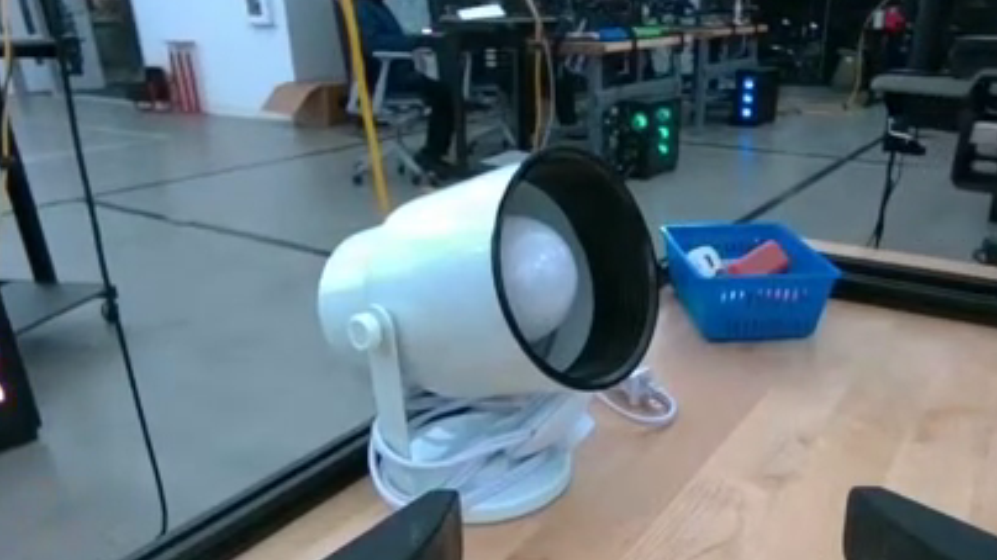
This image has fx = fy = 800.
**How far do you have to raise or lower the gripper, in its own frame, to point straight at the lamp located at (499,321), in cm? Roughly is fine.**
down: 3 cm

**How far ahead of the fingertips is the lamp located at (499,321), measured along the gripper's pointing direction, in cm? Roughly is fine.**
21 cm

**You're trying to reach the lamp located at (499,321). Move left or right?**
left

